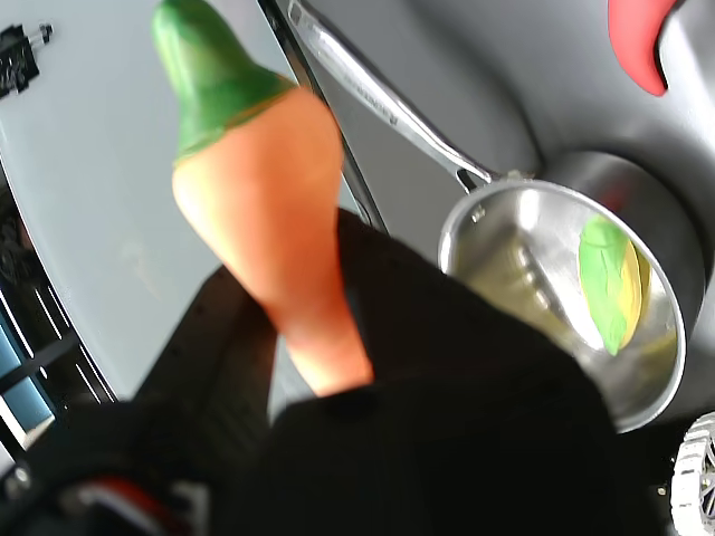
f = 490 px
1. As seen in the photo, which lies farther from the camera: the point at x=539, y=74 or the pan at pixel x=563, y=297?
the pan at pixel x=563, y=297
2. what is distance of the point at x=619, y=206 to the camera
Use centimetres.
23.6 centimetres
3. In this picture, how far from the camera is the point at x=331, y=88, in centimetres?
53.9 centimetres
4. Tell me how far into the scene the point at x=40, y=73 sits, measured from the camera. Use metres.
0.410 metres
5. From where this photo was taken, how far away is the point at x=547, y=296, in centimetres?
41.5 centimetres
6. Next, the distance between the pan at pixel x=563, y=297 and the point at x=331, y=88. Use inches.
13.8 inches
